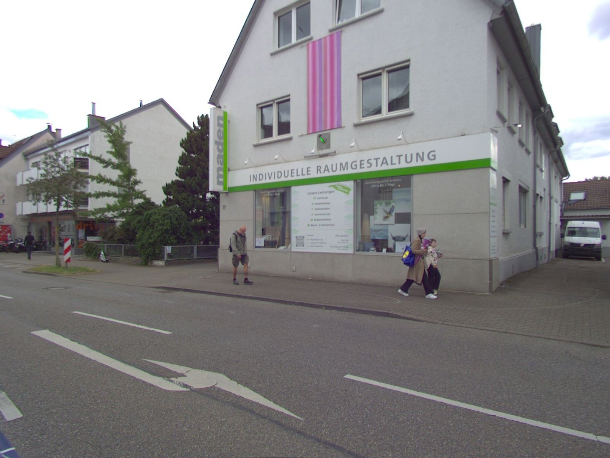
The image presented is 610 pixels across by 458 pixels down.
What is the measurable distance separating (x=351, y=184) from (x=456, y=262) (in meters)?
3.67

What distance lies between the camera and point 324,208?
12.2 meters

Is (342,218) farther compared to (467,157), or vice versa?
(342,218)

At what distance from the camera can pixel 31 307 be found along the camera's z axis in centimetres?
785

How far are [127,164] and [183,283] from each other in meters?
16.0

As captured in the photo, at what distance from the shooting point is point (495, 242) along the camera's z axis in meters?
9.55

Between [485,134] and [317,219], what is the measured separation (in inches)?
204

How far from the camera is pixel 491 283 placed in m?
9.38

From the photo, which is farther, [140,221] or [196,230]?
[196,230]

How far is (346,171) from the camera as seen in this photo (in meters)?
11.7

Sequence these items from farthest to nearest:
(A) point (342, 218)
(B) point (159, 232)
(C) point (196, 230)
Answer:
(C) point (196, 230) → (B) point (159, 232) → (A) point (342, 218)

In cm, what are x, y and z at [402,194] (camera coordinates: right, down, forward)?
(279, -96, 1120)

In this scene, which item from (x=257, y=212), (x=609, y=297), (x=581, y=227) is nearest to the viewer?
(x=609, y=297)

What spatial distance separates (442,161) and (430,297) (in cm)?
346

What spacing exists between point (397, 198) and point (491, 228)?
2.66 m

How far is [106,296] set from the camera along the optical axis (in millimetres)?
9792

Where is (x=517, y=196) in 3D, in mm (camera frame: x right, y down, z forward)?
(6876, -1036, 12914)

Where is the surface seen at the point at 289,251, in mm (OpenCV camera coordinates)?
(-543, 739, 12979)

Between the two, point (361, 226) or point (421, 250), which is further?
point (361, 226)

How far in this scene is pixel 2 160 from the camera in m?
36.4

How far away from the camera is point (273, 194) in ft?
48.9

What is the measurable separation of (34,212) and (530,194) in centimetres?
3601

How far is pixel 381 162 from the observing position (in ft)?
36.2
